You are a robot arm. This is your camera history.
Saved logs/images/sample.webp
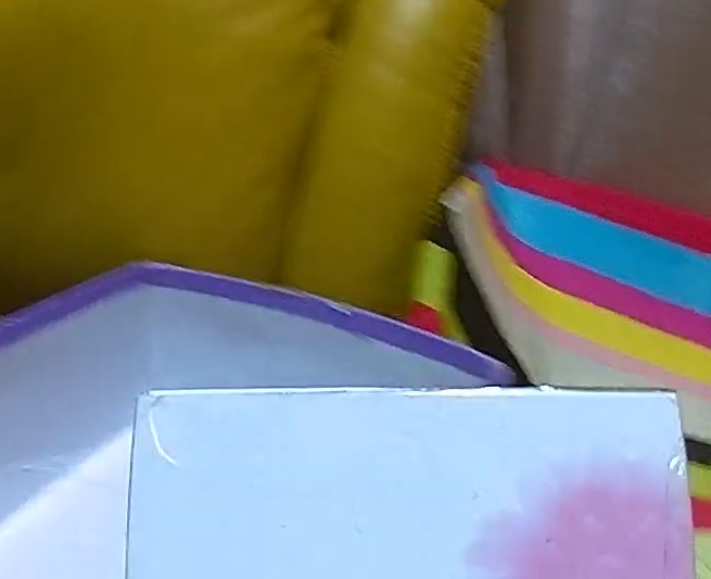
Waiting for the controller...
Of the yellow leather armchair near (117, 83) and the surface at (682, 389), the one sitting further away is the surface at (682, 389).
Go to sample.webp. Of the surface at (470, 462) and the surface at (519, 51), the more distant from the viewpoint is the surface at (519, 51).
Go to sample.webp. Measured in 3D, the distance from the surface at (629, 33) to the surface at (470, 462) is 24.5 inches.
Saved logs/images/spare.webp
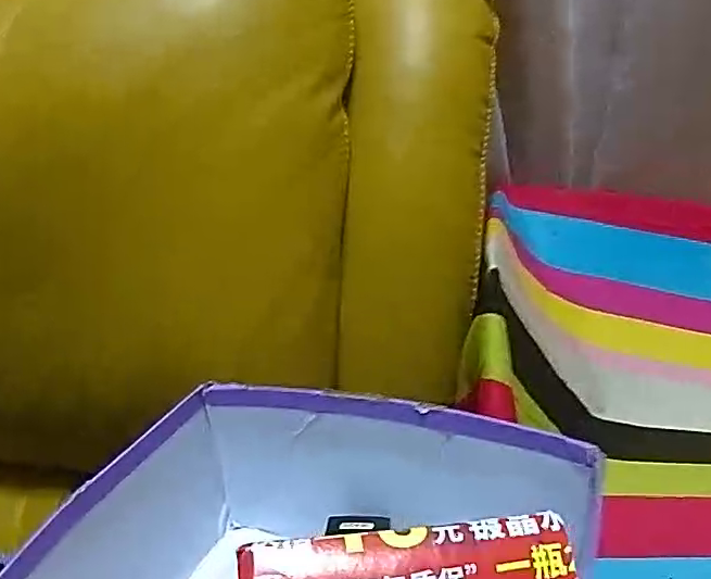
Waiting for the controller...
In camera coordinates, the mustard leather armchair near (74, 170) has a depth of 14.7 inches.
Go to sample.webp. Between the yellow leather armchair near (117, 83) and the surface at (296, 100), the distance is 4.6 inches.
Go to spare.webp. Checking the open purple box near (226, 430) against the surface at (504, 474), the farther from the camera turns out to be the open purple box near (226, 430).
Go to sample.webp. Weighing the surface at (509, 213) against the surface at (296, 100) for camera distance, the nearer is the surface at (296, 100).
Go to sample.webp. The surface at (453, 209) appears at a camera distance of 18.3 inches.
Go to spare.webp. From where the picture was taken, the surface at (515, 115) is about 25.4 inches away.
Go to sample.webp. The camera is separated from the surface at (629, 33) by 23.1 inches.
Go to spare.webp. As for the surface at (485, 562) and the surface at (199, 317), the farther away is the surface at (199, 317).
